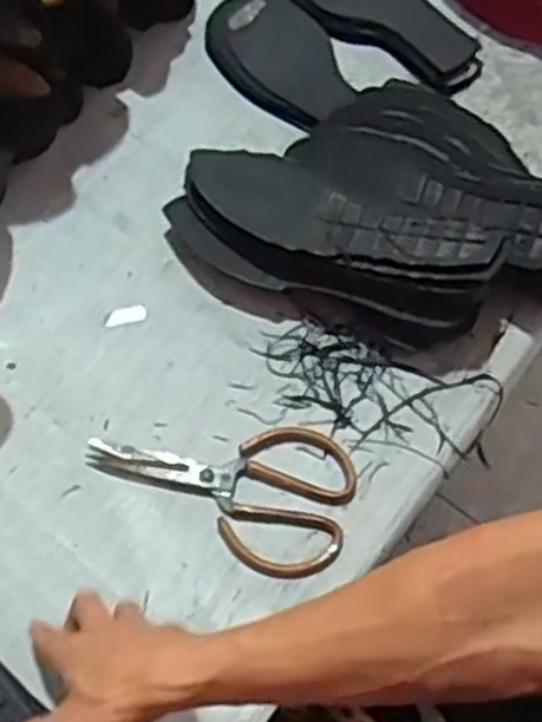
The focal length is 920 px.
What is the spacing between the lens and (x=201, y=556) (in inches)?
26.82

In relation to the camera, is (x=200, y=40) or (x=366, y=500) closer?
(x=366, y=500)

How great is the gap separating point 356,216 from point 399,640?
1.265 feet

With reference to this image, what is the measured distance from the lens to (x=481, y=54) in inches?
33.19

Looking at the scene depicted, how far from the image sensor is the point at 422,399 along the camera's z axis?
0.73 m

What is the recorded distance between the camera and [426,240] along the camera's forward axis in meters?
0.69

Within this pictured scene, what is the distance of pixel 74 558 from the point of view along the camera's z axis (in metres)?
0.68

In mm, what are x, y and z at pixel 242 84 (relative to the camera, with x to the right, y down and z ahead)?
(-26, -243, 831)

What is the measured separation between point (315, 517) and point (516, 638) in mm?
300

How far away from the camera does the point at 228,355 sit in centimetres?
73.9

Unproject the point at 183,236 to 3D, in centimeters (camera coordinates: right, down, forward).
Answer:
(-7.2, -10.0, 75.7)

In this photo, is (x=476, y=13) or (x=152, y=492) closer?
(x=152, y=492)

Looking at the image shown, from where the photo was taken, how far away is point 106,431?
71.4cm

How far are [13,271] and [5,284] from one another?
0.51 inches

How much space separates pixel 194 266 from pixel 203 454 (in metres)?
0.16

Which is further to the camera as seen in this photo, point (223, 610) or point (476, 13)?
point (476, 13)

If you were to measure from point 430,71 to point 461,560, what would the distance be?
0.54 meters

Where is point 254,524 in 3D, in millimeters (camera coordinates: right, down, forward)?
(-13, 124, 688)

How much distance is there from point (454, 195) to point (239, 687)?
42.8cm

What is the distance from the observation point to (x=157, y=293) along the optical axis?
0.76 m

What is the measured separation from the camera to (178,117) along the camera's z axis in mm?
817
